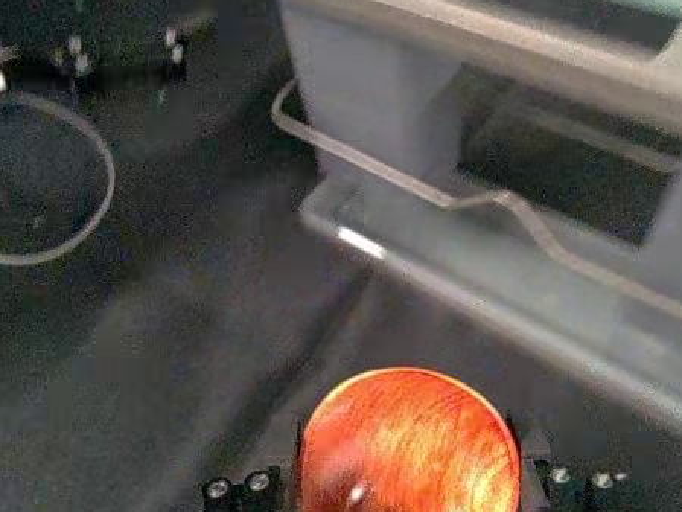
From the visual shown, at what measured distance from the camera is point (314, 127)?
28.1 centimetres

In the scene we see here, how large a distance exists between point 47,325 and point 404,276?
0.188m

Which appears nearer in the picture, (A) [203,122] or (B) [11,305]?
(B) [11,305]

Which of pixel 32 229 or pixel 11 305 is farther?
pixel 32 229

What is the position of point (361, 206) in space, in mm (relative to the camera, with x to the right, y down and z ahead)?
(11, -27, 319)

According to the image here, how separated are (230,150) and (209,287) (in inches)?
3.87

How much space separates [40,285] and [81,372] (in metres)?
0.063

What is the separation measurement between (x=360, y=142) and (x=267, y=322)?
4.04 inches

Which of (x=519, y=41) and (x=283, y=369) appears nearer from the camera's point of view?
(x=519, y=41)

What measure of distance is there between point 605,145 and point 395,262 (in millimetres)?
148

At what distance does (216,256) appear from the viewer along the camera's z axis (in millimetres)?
329

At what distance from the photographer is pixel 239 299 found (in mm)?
313

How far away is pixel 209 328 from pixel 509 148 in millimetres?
197

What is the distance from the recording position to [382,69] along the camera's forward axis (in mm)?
217

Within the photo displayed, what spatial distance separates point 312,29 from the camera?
227 mm

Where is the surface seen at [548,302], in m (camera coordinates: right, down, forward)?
(0.099, 0.022, 0.284)

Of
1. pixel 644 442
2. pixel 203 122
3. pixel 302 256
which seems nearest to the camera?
pixel 644 442

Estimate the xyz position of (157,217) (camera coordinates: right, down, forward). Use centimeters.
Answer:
(-10.5, -2.3, 34.8)

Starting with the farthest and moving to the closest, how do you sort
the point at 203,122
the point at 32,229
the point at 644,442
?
the point at 203,122 > the point at 32,229 > the point at 644,442

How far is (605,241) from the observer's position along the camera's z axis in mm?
289

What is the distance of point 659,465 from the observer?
243 mm

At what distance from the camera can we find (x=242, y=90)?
40.4cm

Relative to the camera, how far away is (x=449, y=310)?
0.289 metres
